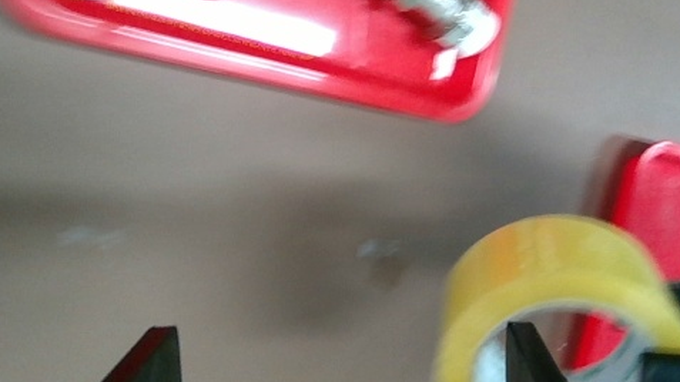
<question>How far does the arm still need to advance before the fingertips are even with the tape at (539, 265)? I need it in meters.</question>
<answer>0.105</answer>
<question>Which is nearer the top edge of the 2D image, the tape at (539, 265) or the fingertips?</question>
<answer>the tape at (539, 265)</answer>
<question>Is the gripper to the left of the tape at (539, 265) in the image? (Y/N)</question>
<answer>Y</answer>
